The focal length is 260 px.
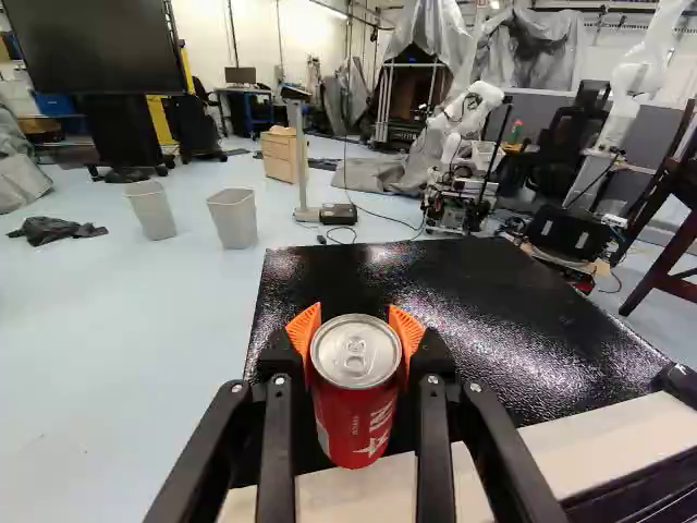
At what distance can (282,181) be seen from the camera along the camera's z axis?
351.7cm

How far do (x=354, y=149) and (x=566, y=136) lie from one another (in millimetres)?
4155

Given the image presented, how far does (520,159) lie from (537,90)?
36.97 inches

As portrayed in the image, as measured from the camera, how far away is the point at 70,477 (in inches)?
30.24

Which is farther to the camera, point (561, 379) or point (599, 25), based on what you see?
point (599, 25)

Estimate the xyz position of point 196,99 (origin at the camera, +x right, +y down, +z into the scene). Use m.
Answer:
(-2.285, -2.443, 3.610)

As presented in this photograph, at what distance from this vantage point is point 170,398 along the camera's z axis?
3.332 feet

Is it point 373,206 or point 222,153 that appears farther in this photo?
point 222,153

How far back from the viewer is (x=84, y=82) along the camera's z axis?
249.0cm

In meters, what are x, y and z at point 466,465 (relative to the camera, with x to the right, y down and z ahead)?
(0.082, 0.146, 0.197)

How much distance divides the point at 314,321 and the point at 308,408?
10.7 centimetres

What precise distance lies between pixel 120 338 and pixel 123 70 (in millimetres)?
2944

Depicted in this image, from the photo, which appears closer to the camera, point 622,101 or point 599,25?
point 622,101

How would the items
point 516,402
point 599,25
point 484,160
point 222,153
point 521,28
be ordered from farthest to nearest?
point 599,25
point 222,153
point 521,28
point 484,160
point 516,402

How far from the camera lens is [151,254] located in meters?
1.86

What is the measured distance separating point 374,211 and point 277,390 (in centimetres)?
272.2

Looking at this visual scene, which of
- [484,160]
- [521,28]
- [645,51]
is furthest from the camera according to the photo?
[521,28]

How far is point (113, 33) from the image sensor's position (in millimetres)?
2339

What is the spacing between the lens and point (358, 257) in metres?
0.44

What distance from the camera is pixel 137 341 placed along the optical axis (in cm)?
122.6

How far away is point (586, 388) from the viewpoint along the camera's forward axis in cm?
25.4

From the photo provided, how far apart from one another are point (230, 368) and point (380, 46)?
9.01 metres

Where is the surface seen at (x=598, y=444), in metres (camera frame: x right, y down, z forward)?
(0.198, 0.141, 0.210)
